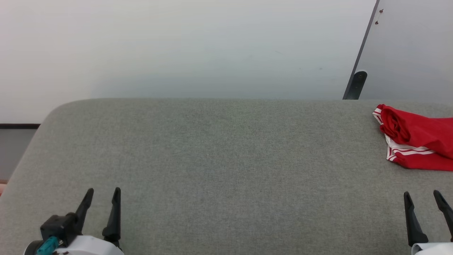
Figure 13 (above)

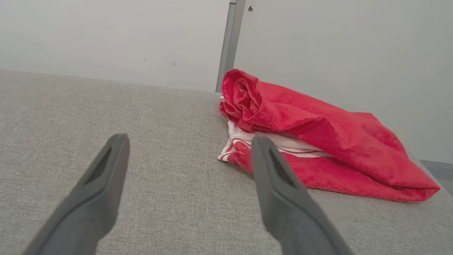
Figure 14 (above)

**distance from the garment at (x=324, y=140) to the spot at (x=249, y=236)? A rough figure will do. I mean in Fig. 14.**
About 13 centimetres.

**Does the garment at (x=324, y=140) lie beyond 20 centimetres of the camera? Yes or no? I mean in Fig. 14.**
Yes.

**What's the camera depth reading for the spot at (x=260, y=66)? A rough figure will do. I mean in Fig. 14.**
About 77 centimetres.

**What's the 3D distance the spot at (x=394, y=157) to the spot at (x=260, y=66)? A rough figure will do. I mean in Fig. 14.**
About 47 centimetres.

